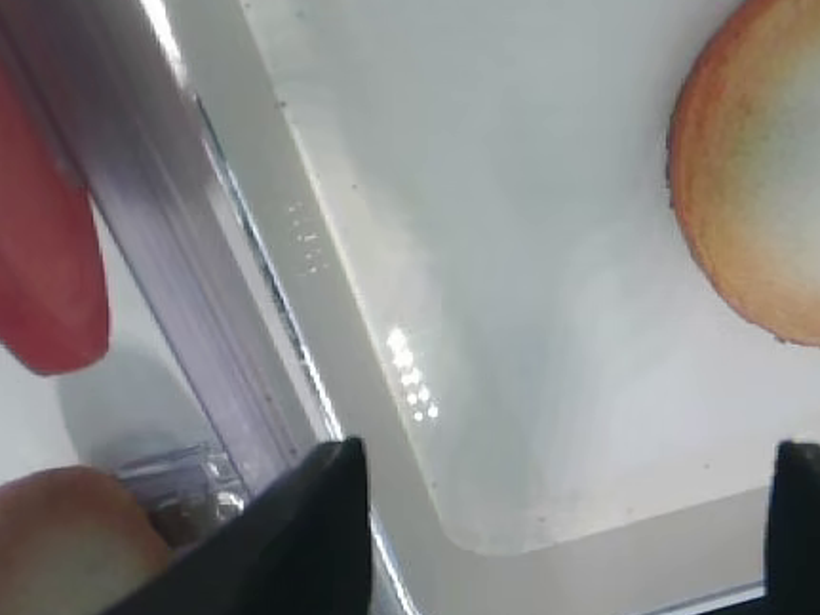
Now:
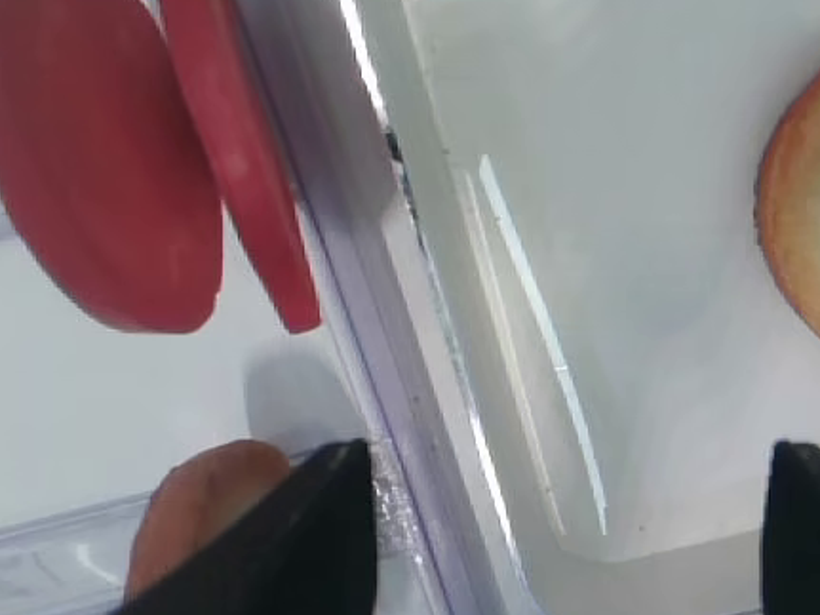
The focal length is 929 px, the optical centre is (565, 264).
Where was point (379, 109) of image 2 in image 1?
[176, 65]
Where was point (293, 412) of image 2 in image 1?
[119, 417]
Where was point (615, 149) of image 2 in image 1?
[496, 99]
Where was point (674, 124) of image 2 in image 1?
[568, 67]
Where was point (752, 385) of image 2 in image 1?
[665, 363]
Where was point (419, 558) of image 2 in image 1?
hidden
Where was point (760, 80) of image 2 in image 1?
[672, 12]
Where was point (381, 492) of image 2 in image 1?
[236, 500]
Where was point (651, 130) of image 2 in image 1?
[540, 75]
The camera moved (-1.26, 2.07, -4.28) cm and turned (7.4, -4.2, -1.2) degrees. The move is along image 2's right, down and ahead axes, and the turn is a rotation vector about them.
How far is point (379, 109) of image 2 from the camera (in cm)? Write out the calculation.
Match in image 1: (176, 65)
Lens distortion: small
Without the rotation = (176, 65) rotated by (-7.4, 4.2, 1.2) degrees = (263, 184)
Shift in x = 263 - 379 = -116 px
Pixels from centre = 263 - 565 = -302 px
Depth = (focal length × move right - pixels from centre × move ahead) / shift = (929 × (-1.26) - (-302) × (-4.28)) / (-116) = (-1170.54 - 1292.56) / (-116) = -2463.1 / (-116) = 21.2 cm
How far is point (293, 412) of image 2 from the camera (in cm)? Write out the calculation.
Match in image 1: (119, 417)
Lens distortion: small
Without the rotation = (119, 417) rotated by (-7.4, 4.2, 1.2) degrees = (184, 528)
Shift in y = 528 - 412 = 116 px
Pixels from centre = 528 - 264 = 264 px
Depth = (focal length × move down - pixels from centre × move ahead) / shift = (929 × 2.07 - 264 × (-4.28)) / 116 = (1923.03 - (-1129.92)) / 116 = 3052.95 / 116 = 26.3 cm
